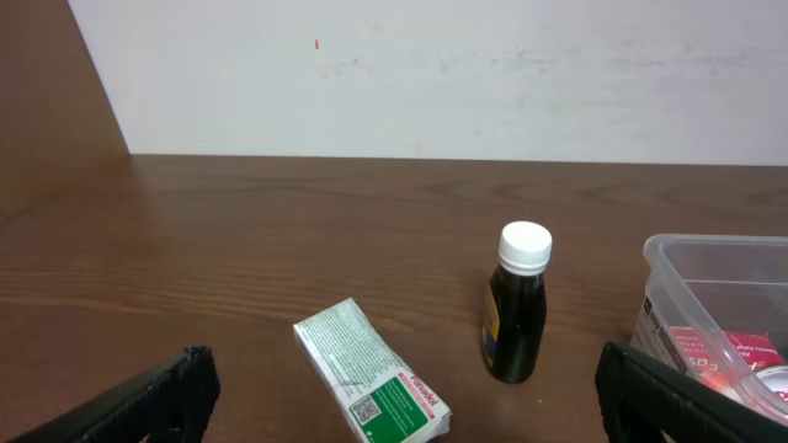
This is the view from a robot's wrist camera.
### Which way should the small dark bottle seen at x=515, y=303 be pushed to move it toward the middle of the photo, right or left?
left

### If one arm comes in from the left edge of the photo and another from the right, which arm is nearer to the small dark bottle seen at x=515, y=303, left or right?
right

